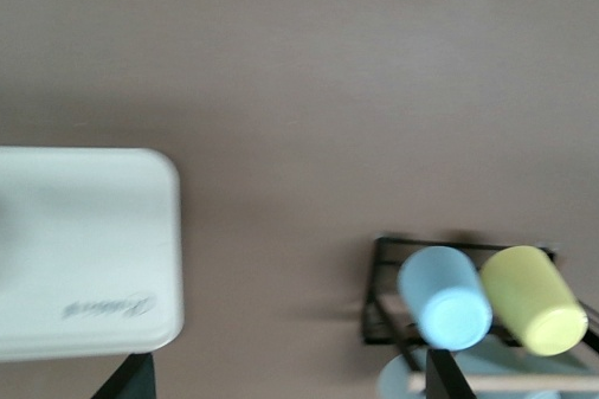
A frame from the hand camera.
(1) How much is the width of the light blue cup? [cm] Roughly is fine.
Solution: 7 centimetres
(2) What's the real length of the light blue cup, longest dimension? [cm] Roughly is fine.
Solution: 10 centimetres
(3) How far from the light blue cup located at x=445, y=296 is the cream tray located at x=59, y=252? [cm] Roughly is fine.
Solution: 38 centimetres
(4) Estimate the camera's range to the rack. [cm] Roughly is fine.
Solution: 38 centimetres
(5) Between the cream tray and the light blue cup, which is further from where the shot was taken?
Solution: the cream tray
